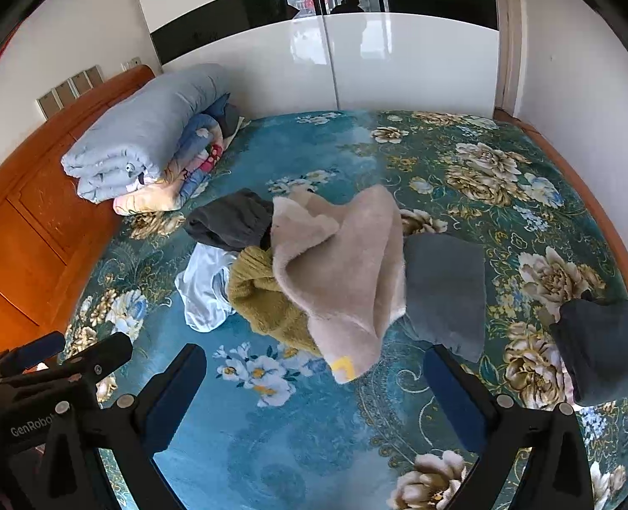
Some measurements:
1. camera to the mustard knit located at x=264, y=303 distance pls
Measure in centimetres. Roughly is fine. Return JSON.
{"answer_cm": 46}
2. How far is the point at x=235, y=393 from where the picture was taken, in centimetres? Roughly is fine. Return JSON.
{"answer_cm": 43}
3. what is distance between the point at x=382, y=204 and the mustard knit located at x=264, y=303
Measure in centimetres. Roughly is fine. Return JSON.
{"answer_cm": 29}
